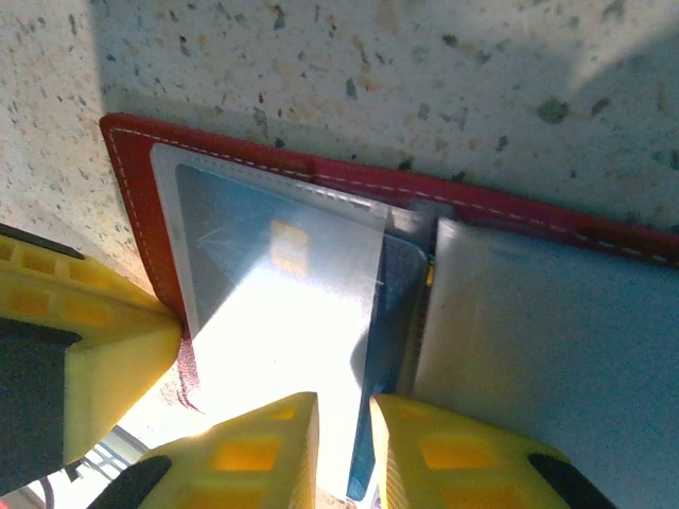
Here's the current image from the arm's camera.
If the grey sleeve near (552, 330) slides right in the image, does the sideways gap between it and the open red wallet near (350, 186) get smaller?
no
Pulled directly away from the camera, would the grey sleeve near (552, 330) lead the way ahead of the pale card near (266, 287)?
no
Counting pixel rows from the top of the image, which of the pale card near (266, 287) or the open red wallet near (350, 186) has the lower row index?
the open red wallet
The arm must reach the pale card near (266, 287), starting from the narrow blue card near (392, 319); which direction across the image is that, right or left?
left
Suppose someone mistakenly exchanged the positions of the grey sleeve near (552, 330) and the narrow blue card near (392, 319). Would the narrow blue card near (392, 319) end up on the right or left of the grey sleeve near (552, 330) from this camera's view?
right
